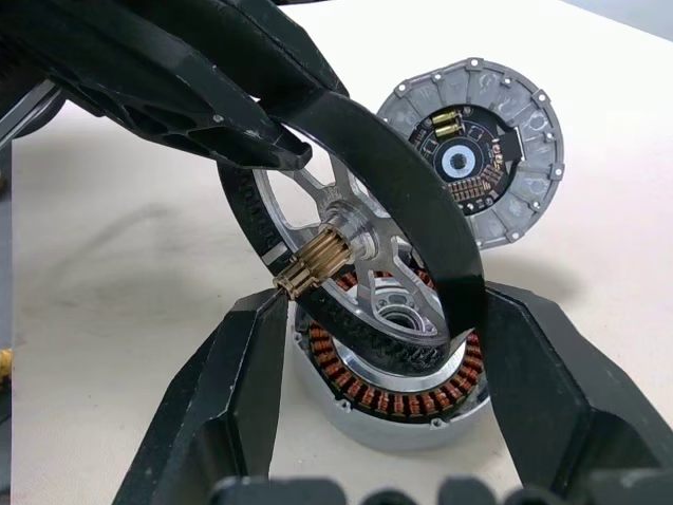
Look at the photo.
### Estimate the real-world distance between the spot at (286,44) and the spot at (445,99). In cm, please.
12.3 centimeters.

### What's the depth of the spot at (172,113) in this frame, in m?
0.085 meters.

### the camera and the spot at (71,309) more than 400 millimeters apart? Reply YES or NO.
NO.

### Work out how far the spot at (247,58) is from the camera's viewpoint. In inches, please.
3.5 inches.

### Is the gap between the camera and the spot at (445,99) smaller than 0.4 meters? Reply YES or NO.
YES.

